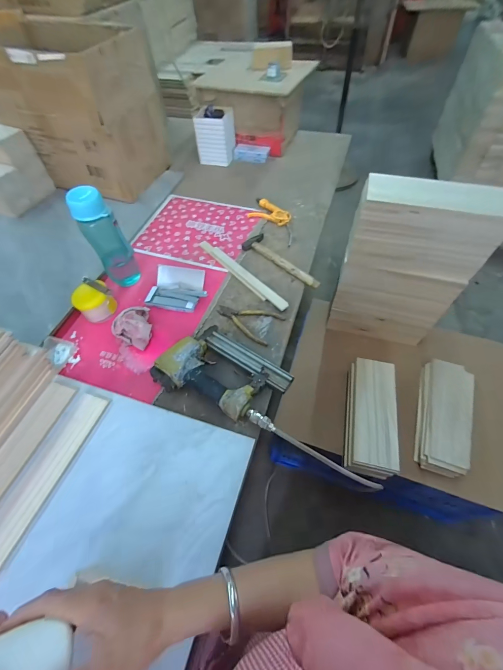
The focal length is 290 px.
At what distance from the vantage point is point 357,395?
0.773m

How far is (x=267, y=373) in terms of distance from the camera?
57.1cm

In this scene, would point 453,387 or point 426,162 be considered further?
point 426,162

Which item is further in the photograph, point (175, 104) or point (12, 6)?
point (175, 104)

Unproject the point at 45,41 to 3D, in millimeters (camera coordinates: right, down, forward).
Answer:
(-608, -866, 868)

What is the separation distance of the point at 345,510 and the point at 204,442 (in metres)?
0.771

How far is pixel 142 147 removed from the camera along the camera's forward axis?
918 millimetres

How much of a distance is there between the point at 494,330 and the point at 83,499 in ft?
6.028

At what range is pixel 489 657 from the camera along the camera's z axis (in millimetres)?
133

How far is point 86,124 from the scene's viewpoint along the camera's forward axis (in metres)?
0.772

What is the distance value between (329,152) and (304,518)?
4.340 feet

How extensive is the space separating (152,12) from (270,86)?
4.668 feet

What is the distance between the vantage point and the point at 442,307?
792 millimetres

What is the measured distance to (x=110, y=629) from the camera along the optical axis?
10.52 inches

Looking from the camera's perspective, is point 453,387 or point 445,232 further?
point 453,387

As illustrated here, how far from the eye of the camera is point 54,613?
0.885ft

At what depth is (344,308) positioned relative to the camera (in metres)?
0.873

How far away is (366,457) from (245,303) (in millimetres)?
457

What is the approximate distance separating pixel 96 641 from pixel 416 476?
2.386ft

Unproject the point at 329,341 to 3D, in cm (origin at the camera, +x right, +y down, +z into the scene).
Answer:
(25.6, 2.1, 96.7)

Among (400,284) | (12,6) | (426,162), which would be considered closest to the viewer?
(400,284)

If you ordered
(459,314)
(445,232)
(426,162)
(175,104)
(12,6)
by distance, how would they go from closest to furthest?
(445,232)
(12,6)
(175,104)
(459,314)
(426,162)

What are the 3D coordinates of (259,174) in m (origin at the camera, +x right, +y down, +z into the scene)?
(0.028, -0.573, 1.047)
